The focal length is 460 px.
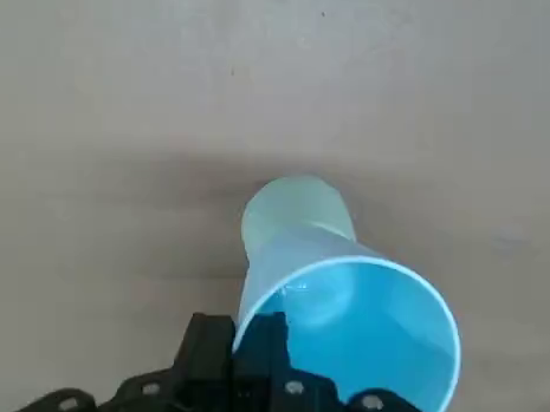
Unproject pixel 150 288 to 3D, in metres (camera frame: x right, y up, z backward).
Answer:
(-0.088, -0.059, -0.324)

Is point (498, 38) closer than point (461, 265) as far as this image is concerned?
Yes

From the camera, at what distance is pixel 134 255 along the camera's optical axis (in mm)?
318

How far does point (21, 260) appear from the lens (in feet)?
1.032

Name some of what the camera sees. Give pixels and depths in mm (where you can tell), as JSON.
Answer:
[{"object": "blue cup", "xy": [371, 325]}, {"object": "green cup", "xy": [293, 211], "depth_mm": 267}]

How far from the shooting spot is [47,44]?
281 millimetres

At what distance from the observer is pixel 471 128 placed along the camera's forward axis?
30.6 cm

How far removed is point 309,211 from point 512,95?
0.162 meters

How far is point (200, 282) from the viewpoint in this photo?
1.066ft

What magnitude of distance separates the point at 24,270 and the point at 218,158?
158 mm

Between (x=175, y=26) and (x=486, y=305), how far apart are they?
0.292 metres

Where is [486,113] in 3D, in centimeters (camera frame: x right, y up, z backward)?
(14.1, 6.2, -30.5)

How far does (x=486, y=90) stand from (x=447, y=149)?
0.149 feet

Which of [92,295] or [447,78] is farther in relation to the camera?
[92,295]

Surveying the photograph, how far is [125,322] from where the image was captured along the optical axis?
12.99 inches

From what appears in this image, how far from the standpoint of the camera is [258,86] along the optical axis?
29.3cm

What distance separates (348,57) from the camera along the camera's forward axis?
29.1 centimetres

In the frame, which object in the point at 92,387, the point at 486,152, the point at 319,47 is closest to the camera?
the point at 319,47
